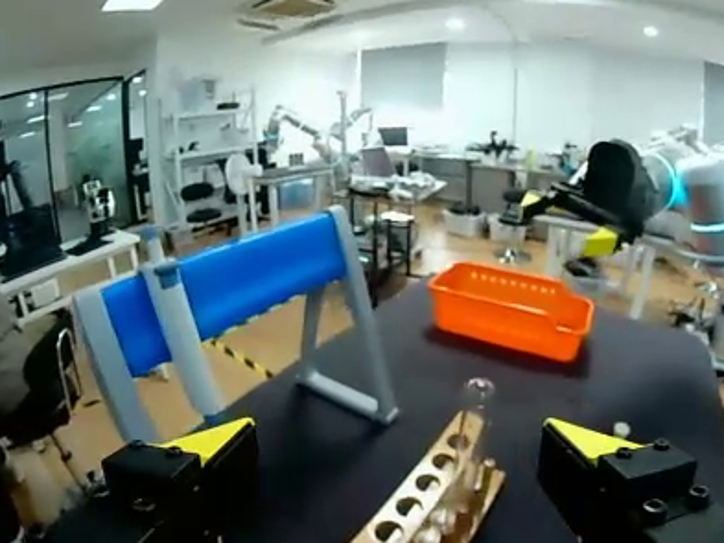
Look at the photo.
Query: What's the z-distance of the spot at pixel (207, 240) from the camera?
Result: 4.12 m
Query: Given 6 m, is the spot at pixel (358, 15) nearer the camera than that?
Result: Yes
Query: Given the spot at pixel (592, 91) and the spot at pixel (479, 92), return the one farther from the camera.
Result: The spot at pixel (479, 92)
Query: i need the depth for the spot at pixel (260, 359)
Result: 1.97 m
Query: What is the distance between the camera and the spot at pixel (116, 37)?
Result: 3.32 m
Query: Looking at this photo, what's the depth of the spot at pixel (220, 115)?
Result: 4.45 m
